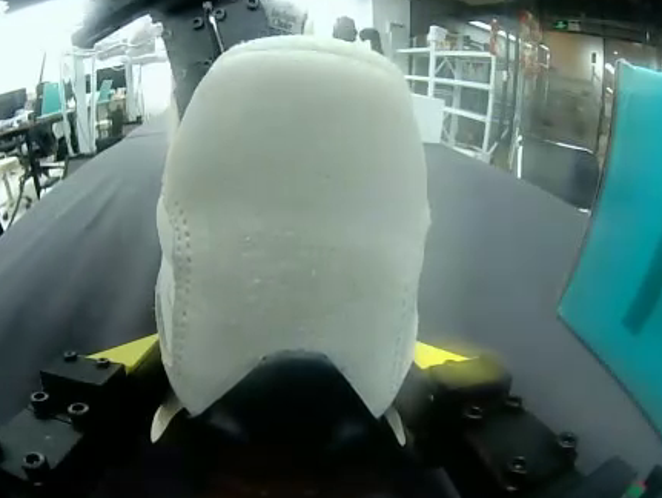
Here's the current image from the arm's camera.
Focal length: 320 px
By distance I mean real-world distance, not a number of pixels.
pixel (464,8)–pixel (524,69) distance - 89 in
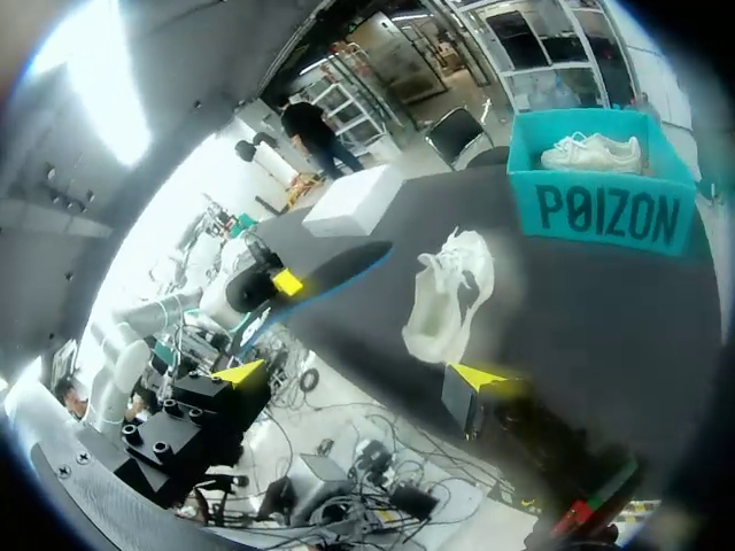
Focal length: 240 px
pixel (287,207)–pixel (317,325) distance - 192 in
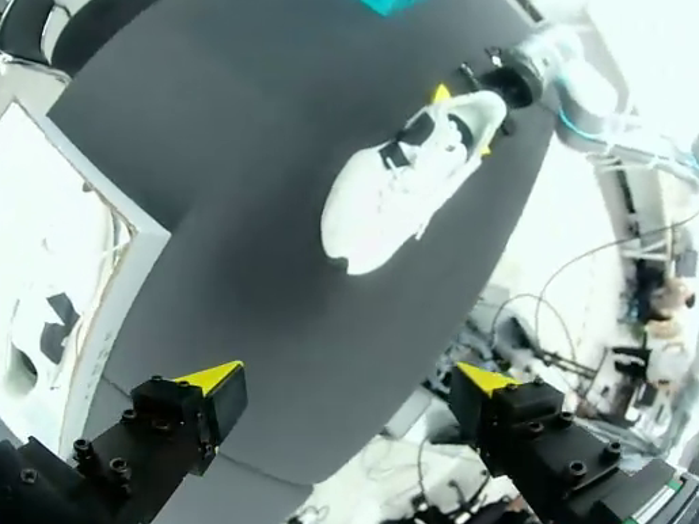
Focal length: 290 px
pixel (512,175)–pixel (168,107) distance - 22 in
